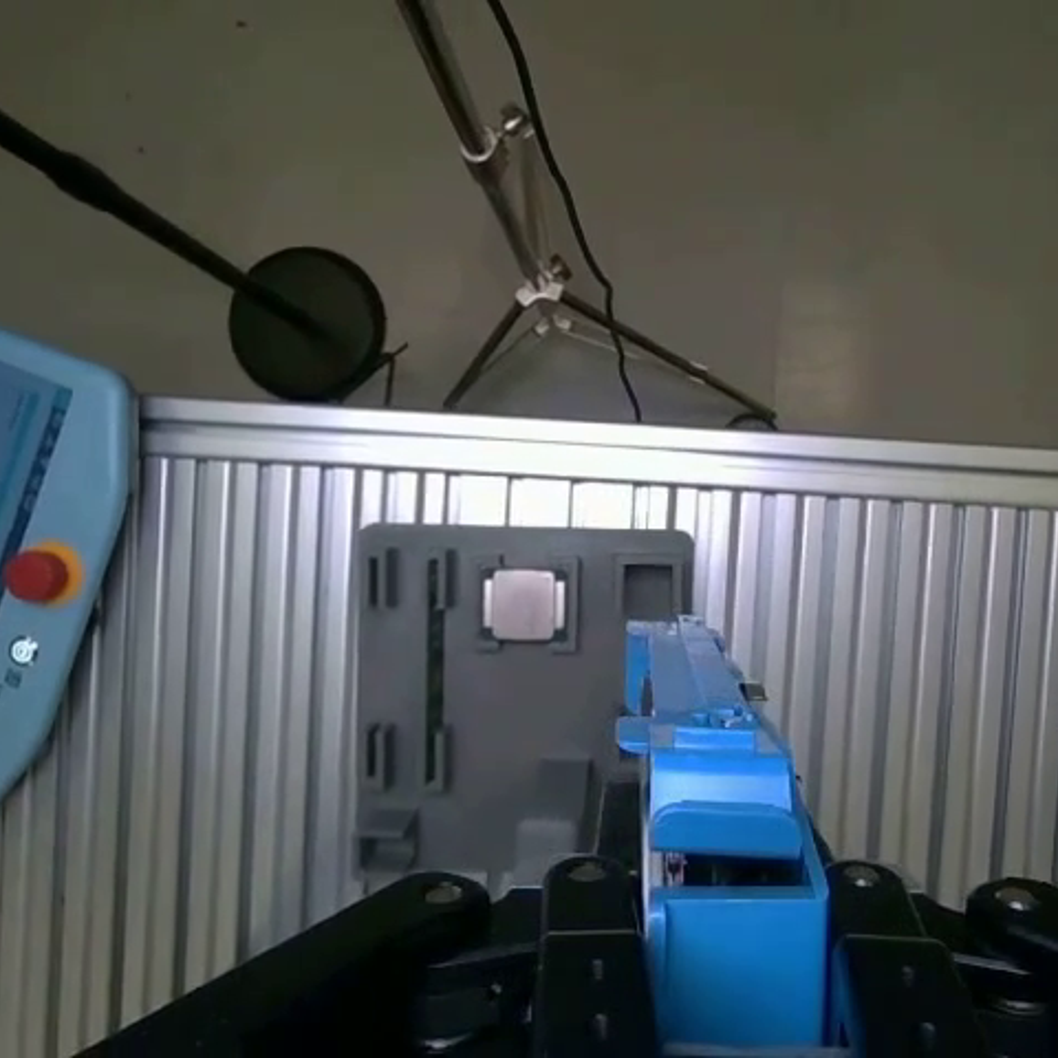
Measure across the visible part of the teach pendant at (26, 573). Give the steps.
Actual size ~ 25.3 cm
Endpoints: (26, 340), (26, 768)
Size in pixels = 768 - 340 = 428 px
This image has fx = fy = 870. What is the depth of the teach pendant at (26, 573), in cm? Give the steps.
Depth = focal length * actual size / size in pixels = 870 * 25.3 / 428 = 51.4 cm
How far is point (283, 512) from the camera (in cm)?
54.1
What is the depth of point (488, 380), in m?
1.31
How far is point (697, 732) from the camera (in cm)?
11.6
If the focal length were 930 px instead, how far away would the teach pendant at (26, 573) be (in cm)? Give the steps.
Depth = focal length * actual size / size in pixels = 930 * 25.3 / 428 = 55.0 cm
